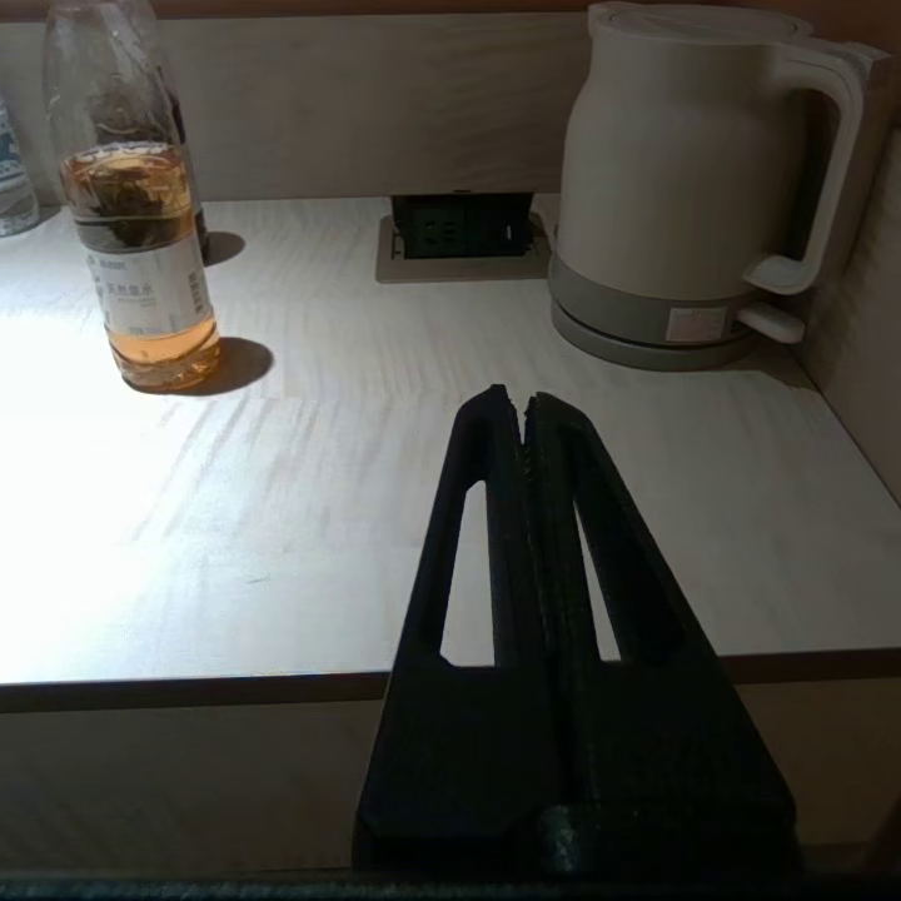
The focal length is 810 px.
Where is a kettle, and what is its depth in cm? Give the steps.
Location: (686, 129)
Edges: (563, 163), (857, 218)
Size in pixels = sqrt((857 - 563)**2 + (218 - 163)**2) = 299 px
Physical size ~ 16.7 cm
Depth = focal length * physical size / size in pixels = 810 * 16.7 / 299 = 45.2 cm
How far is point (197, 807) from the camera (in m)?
0.365
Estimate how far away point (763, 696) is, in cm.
33.8
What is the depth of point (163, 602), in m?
0.355
